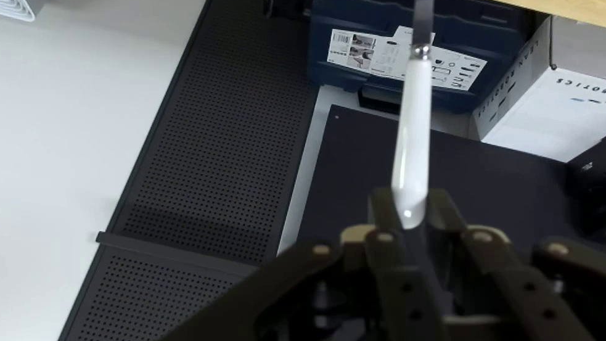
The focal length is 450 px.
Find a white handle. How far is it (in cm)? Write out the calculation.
Position in the image: (410, 165)
Edges: (407, 229), (416, 59)
Apparent size = √((416 - 407)² + (229 - 59)²) = 170 px
Physical size ≈ 5.9 cm
Distance from the camera = focal length · physical size / apparent size = 450 · 5.9 / 170 = 15.6 cm
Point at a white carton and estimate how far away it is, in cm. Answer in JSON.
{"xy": [593, 74], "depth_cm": 70.4}
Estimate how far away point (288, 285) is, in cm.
10.4
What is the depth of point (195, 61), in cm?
99.9
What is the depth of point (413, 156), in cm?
15.7
